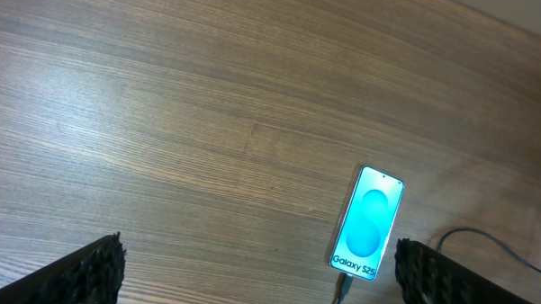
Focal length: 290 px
Which one is closer up, the spot at x=510, y=218 or the spot at x=223, y=51?
(A) the spot at x=223, y=51 (B) the spot at x=510, y=218
=> (A)
Which one is closer up, the spot at x=509, y=181 or the spot at x=280, y=200?
(A) the spot at x=280, y=200 (B) the spot at x=509, y=181
=> (A)
Not the pixel distance, the real one: how far is the spot at x=509, y=181 from the spot at x=280, y=200?
(A) 38.0 cm (B) 12.2 cm (C) 21.5 cm (D) 67.1 cm
=> (A)
Report the depth value at the spot at x=337, y=46.
(A) 16.8 cm (B) 26.7 cm (C) 67.0 cm (D) 42.3 cm
=> (D)
